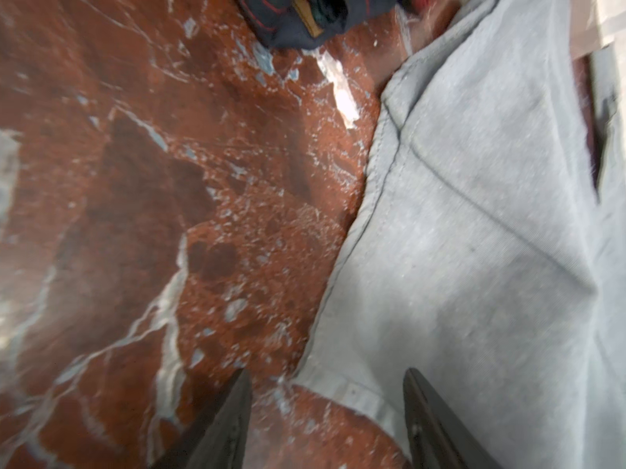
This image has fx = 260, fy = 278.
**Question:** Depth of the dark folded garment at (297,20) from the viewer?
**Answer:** ~9.8cm

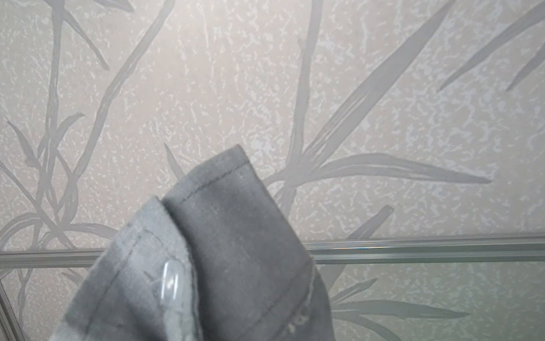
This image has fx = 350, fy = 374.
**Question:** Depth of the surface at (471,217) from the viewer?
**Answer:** ~63.6cm

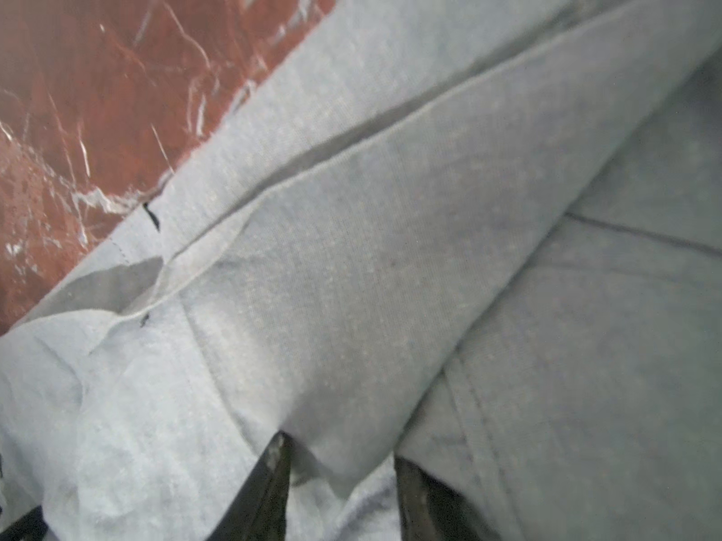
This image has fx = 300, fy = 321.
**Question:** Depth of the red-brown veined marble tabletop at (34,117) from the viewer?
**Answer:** ~13.3cm

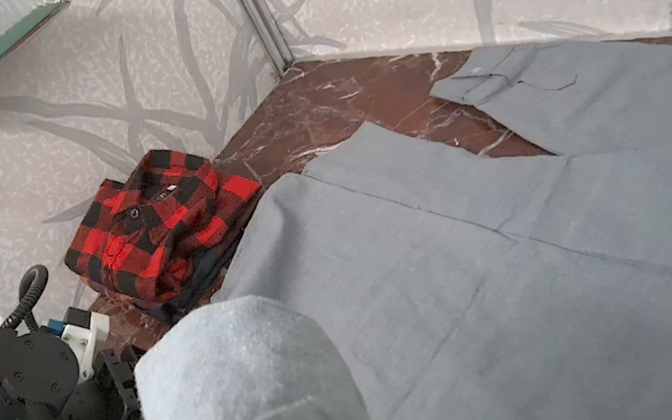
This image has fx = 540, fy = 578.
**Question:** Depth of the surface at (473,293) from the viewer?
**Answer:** ~51.2cm

